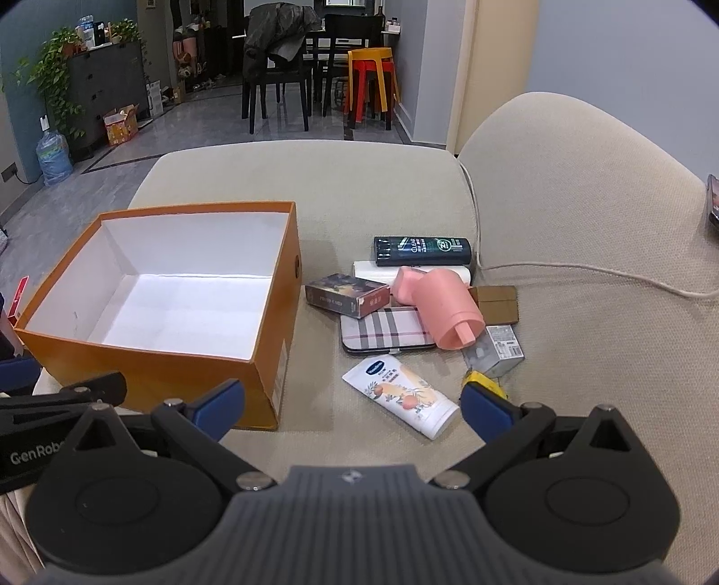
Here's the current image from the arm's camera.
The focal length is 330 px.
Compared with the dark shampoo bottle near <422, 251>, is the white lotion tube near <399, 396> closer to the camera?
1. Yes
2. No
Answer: 1. Yes
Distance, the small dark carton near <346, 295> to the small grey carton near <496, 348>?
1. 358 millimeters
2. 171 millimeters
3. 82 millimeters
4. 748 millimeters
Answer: 2. 171 millimeters
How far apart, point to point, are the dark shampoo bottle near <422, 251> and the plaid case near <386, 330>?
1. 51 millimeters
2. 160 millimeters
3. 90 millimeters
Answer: 2. 160 millimeters
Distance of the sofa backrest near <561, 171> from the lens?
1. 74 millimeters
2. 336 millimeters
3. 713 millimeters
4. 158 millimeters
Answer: 2. 336 millimeters
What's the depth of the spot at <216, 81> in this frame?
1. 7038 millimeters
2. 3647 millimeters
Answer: 2. 3647 millimeters
